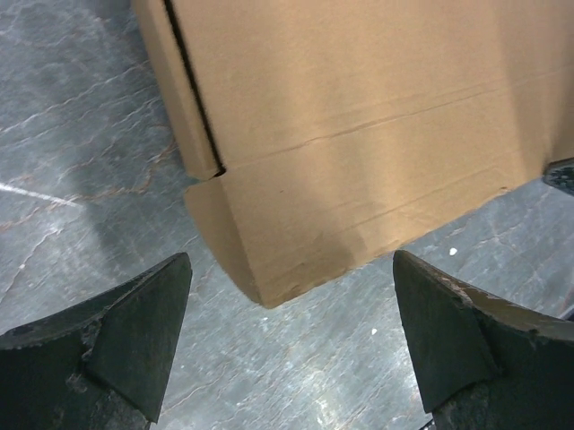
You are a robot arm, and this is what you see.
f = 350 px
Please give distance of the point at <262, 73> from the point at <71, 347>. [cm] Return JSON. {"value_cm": 11.0}
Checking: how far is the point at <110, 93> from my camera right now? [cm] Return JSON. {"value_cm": 17.3}
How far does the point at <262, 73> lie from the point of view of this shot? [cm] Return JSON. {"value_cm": 13.6}
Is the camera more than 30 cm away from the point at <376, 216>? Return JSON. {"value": false}
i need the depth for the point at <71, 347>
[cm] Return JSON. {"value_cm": 7.0}
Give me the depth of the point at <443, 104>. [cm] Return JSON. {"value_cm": 17.4}
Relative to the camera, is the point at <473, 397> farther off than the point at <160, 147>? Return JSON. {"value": false}
